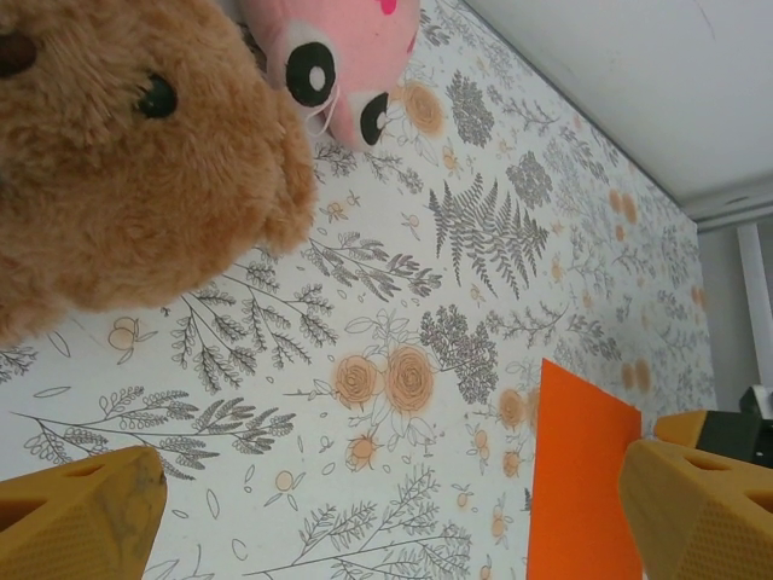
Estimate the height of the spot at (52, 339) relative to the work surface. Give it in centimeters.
0.0
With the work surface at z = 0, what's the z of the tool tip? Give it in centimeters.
14.1
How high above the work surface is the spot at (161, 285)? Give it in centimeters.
5.6
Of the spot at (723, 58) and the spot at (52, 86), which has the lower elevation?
spot at (52, 86)
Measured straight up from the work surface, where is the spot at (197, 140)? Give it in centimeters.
8.4
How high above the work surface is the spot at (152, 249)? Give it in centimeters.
6.9
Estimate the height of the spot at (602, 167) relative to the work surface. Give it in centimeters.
0.0
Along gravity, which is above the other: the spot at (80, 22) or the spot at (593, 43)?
spot at (80, 22)
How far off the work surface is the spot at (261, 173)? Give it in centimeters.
7.9
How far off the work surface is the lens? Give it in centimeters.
21.4
